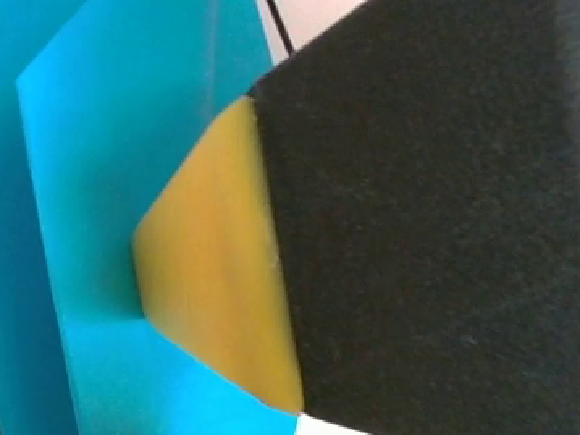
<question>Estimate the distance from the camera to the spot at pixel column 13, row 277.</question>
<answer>10.1 centimeters</answer>
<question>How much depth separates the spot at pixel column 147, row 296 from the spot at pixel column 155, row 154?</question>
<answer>2.4 centimeters</answer>
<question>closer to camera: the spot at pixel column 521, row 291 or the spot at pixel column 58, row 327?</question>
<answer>The spot at pixel column 521, row 291</answer>
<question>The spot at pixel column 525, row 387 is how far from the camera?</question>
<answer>6.2 centimeters</answer>
